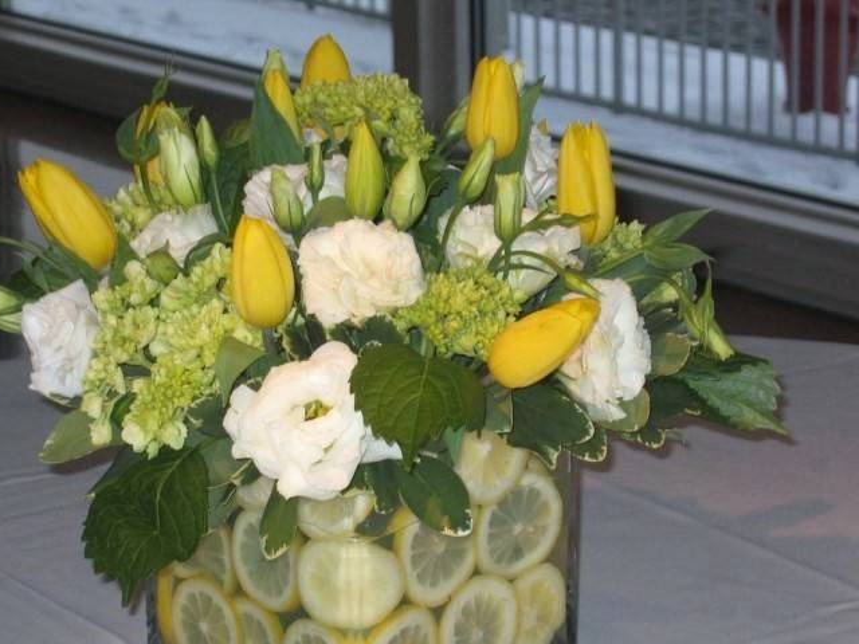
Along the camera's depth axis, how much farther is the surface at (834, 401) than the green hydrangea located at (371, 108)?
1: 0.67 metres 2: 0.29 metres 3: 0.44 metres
3
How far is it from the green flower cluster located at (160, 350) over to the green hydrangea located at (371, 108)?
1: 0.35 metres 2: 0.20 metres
2
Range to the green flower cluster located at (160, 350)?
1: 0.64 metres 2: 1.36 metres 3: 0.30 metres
2
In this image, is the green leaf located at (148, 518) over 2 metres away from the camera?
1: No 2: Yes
1
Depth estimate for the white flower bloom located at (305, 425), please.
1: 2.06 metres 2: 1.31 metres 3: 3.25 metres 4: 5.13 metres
2
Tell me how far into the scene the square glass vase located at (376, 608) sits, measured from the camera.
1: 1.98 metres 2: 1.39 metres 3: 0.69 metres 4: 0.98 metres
2
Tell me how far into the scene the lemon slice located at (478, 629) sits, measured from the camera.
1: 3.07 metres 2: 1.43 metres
2
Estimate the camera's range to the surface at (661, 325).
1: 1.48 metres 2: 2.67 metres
1
